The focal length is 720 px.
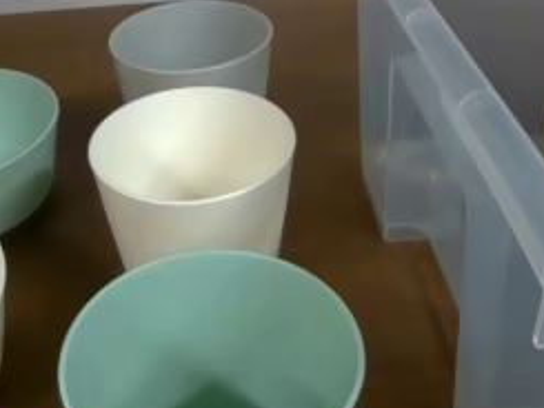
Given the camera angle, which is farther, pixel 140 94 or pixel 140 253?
pixel 140 94

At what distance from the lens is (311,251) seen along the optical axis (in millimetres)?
341

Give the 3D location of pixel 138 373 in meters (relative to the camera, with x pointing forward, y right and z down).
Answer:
(0.221, -0.042, 0.053)

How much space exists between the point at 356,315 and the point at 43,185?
6.62 inches

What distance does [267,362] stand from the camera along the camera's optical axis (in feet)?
0.759

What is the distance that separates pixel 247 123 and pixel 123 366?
0.383 feet

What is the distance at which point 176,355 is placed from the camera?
8.98 inches

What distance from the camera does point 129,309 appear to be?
0.206 metres

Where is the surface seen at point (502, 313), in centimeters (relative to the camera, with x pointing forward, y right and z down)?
(20.1, 6.0, 2.9)

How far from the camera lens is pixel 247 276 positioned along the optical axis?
218 mm

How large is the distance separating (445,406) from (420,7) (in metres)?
0.144

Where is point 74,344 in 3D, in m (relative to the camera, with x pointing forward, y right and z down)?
(0.188, -0.053, 0.038)

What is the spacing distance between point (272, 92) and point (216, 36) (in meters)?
0.104

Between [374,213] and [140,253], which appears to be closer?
[140,253]

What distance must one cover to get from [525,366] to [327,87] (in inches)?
11.51

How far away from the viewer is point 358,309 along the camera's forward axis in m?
0.311

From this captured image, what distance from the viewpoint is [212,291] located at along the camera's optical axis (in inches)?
8.65

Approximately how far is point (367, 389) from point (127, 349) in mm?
106

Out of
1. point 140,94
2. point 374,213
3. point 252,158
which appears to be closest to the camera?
point 252,158

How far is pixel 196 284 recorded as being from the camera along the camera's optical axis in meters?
0.217

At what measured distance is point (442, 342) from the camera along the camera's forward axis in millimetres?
297

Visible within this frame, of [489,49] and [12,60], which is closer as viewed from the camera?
[489,49]

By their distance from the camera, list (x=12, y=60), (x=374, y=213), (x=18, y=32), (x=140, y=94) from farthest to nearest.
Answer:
(x=18, y=32) > (x=12, y=60) > (x=374, y=213) > (x=140, y=94)
